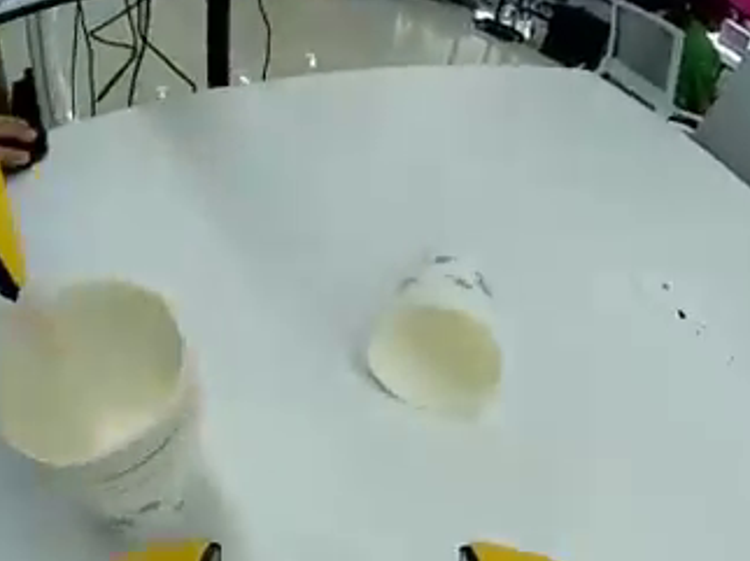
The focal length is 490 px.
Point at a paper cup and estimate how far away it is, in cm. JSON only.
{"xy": [434, 348], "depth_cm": 25.5}
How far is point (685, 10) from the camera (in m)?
1.403
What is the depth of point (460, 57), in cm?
304.9
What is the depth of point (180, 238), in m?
0.349
